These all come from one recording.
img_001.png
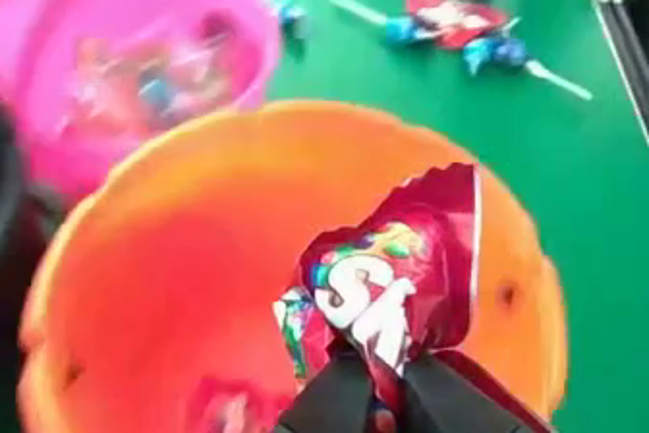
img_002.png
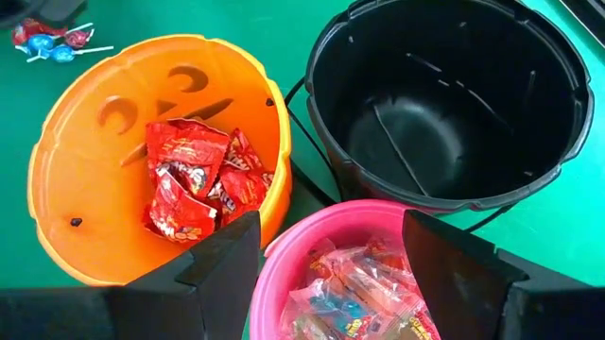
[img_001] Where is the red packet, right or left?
right

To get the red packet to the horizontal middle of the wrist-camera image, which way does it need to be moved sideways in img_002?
right

